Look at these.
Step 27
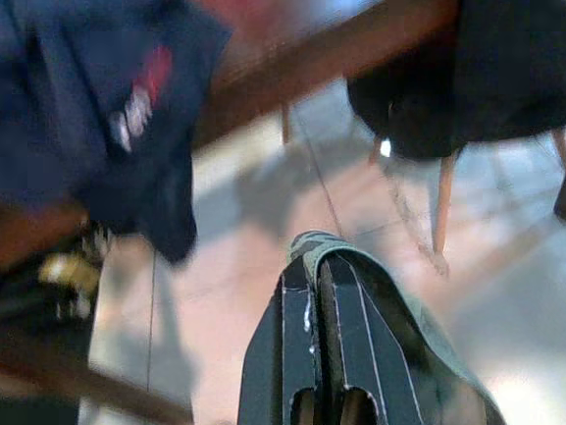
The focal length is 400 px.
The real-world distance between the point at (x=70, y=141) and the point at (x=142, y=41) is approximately 0.095 m.
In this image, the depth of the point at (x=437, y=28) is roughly 0.401 m.
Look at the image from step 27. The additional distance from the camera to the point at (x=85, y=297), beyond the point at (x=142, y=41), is 0.823 m.
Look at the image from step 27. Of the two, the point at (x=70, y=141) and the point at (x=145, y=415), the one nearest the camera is the point at (x=70, y=141).
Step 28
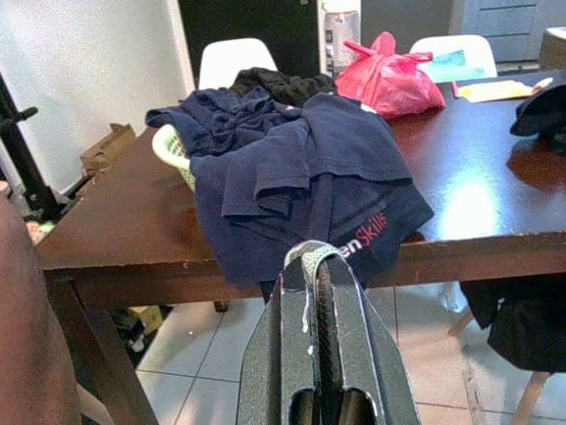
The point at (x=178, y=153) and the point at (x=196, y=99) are 0.104 m apart.
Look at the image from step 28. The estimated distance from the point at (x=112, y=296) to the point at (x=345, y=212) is 0.300 m.
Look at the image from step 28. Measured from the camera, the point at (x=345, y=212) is 0.387 m away.
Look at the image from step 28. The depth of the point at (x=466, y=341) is 1.094 m.
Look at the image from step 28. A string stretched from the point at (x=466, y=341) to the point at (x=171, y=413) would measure 0.810 m.
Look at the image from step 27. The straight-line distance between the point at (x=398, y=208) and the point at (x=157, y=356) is 0.701 m.
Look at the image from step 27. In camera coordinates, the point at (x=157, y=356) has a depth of 0.983 m.
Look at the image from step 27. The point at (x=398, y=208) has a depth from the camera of 0.978 m.
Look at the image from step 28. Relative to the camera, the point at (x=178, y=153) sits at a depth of 0.551 m.
